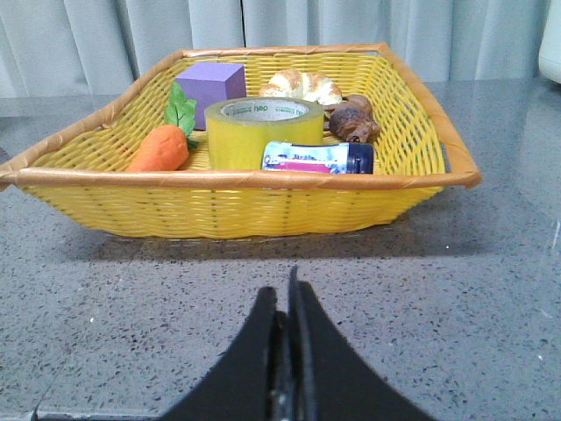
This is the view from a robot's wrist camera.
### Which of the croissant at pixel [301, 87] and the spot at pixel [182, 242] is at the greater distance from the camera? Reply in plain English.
The croissant at pixel [301, 87] lies farther out.

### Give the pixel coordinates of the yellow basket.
[245, 203]

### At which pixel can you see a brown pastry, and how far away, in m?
[352, 120], 0.435m

